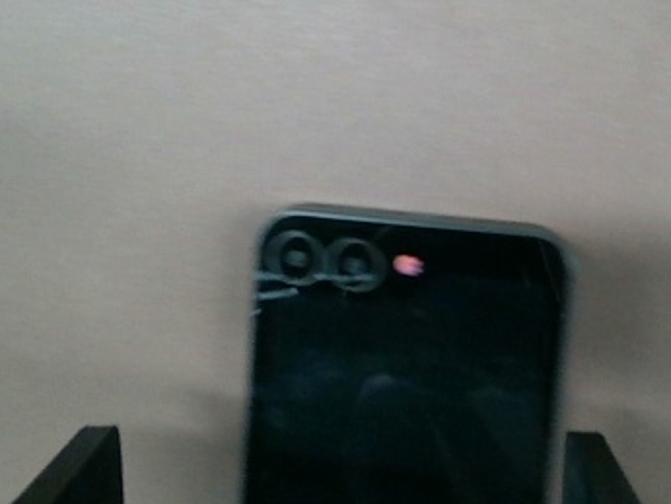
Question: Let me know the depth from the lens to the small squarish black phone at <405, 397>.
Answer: about 174 millimeters

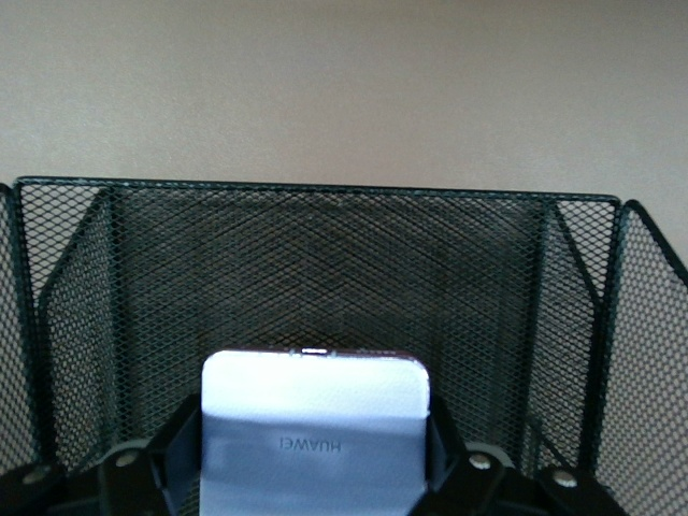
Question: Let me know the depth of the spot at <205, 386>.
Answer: about 132 millimeters

